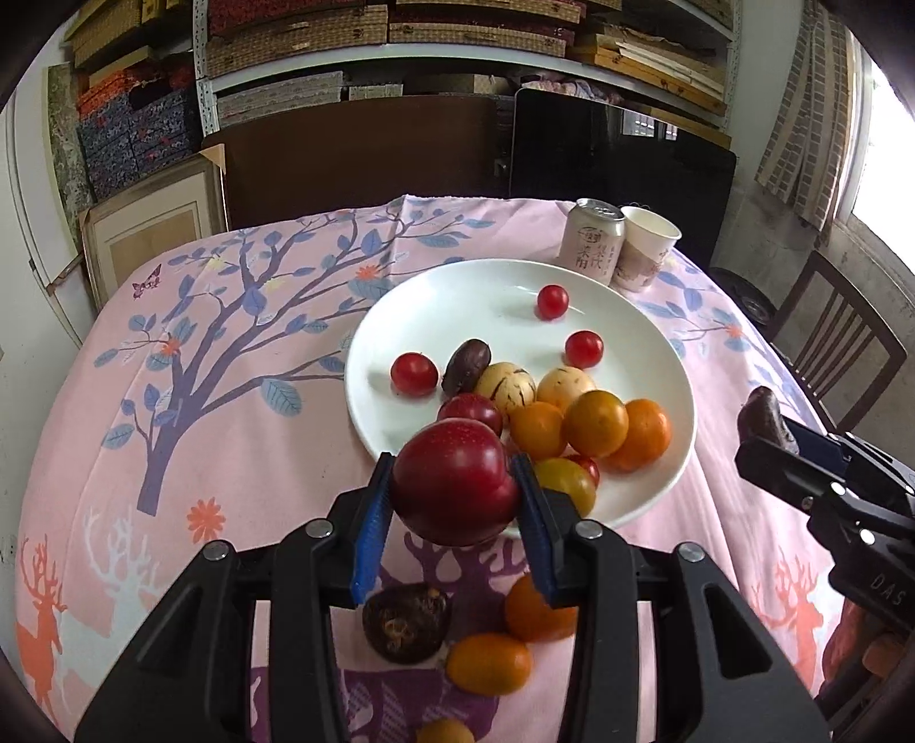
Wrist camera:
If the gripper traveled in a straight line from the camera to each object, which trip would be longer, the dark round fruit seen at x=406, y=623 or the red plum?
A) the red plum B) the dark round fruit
B) the dark round fruit
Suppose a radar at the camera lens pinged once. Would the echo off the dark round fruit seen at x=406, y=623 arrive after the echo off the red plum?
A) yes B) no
A) yes
